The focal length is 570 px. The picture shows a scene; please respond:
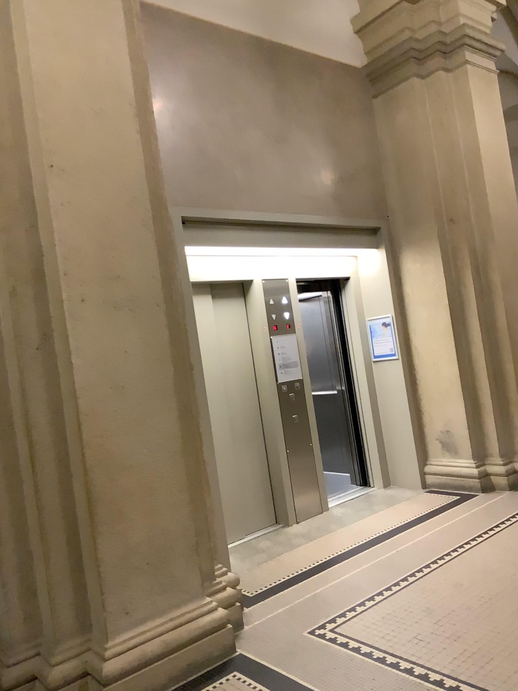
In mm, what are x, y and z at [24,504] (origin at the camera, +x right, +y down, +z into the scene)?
(-1151, 822, 2824)

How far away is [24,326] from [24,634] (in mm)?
1520

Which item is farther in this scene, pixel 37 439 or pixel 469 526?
pixel 469 526

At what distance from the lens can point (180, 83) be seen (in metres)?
4.37

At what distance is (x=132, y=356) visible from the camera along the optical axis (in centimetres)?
293

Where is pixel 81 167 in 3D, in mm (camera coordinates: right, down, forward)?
(-884, -852, 2863)

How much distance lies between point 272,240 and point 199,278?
762 mm

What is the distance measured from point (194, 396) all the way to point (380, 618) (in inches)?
62.9

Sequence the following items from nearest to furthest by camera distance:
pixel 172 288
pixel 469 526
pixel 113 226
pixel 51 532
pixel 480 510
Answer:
pixel 51 532 < pixel 113 226 < pixel 172 288 < pixel 469 526 < pixel 480 510

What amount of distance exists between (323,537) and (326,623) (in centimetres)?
145

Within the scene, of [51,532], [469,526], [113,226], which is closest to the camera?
[51,532]

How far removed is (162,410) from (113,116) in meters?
1.57

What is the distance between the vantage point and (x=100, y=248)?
9.46 ft

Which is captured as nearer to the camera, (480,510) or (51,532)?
(51,532)

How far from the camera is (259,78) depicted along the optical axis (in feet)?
16.2

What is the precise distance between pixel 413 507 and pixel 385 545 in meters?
0.91

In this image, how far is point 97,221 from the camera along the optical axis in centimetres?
289

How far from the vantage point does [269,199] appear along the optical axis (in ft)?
15.9

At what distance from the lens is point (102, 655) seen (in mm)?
2656

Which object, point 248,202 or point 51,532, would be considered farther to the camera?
point 248,202

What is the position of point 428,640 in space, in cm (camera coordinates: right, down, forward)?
(84, 149, 282)

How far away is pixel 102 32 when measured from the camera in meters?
3.08

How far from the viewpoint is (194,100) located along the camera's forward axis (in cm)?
445
